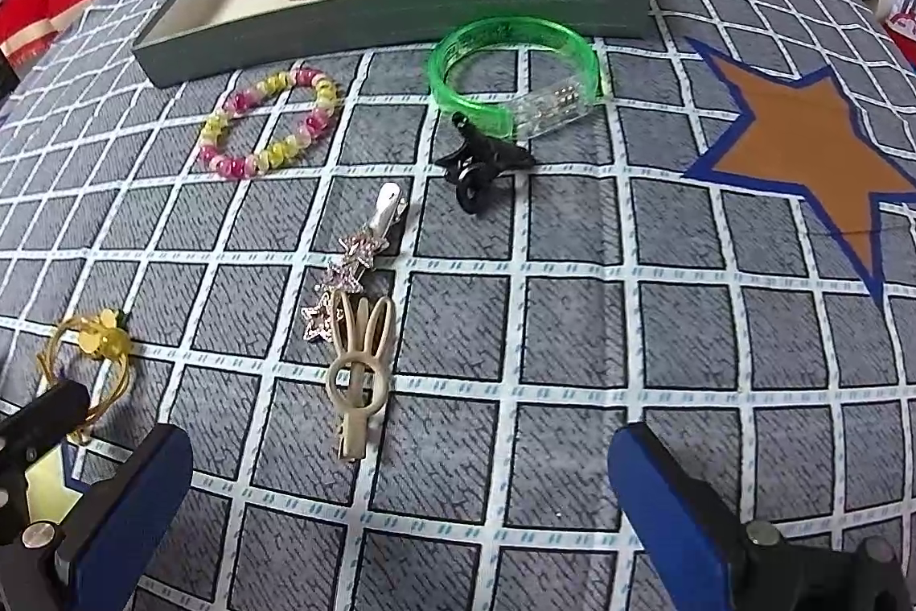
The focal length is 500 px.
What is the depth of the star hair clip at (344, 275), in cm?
17.6
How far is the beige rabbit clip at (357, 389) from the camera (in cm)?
16.0
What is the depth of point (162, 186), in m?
0.22
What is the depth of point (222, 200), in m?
0.20
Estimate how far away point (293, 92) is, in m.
0.23
